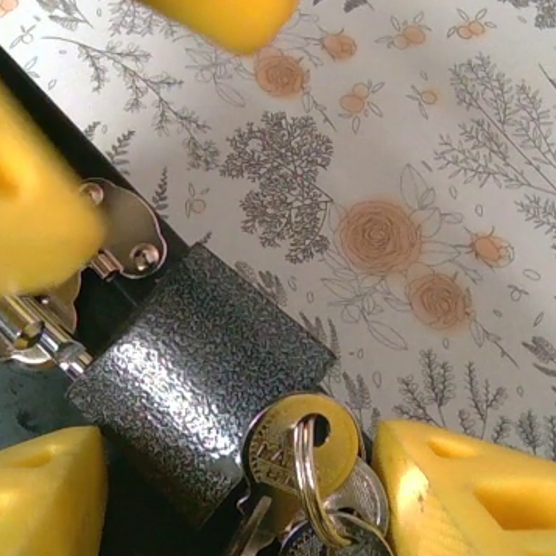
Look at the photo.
If the image were rotated 180 degrees in its own plane, which side of the key located at (315, 486) would the grey textured padlock located at (200, 379) be on, right or left?
(A) left
(B) right
(B) right
Which side of the key located at (315, 486) would I tap, right or left as seen in the image, to move it closer to the grey textured padlock located at (200, 379)?
(A) left
(B) right
(B) right
Suppose the image is rotated 180 degrees. Which of the key located at (315, 486) or the grey textured padlock located at (200, 379) would end up nearer the top edge?
(A) the grey textured padlock
(B) the key
(B) the key
